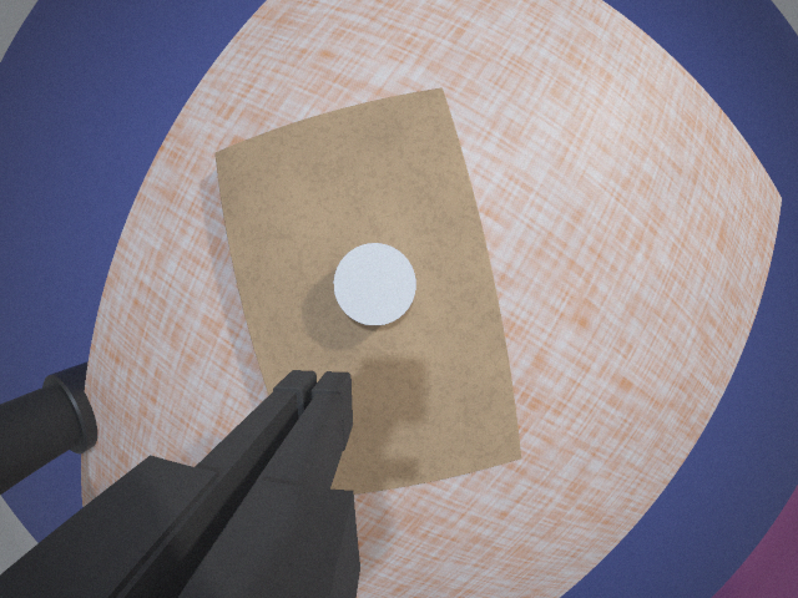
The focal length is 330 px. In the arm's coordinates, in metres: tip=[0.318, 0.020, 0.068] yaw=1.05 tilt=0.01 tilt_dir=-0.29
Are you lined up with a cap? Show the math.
Cap: pixel (374, 284)
Spot straight below the gripper: (350, 352)
Gap right in the image ≈ 0.016 m
Gap up in the image ≈ 0.040 m
Image right, in the arm's axes = (cos(yaw), sin(yaw)) = (cos(1.05), sin(1.05)) = (0.498, 0.867)
Image up, in the arm's axes = (-sin(yaw), cos(yaw)) = (-0.867, 0.498)
Move = gap right × image right + gap up × image up = 0.016 × (0.498, 0.867) + 0.040 × (-0.867, 0.498) = (-0.027, 0.034) m
Target = tip + move = (0.318, 0.020) + (-0.027, 0.034) = (0.291, 0.054) m
Length of the move = √((-0.027)² + 0.034²) = 0.043 m
Lined up (within 0.02 m)? 0.043 ≥ 0.02, so no
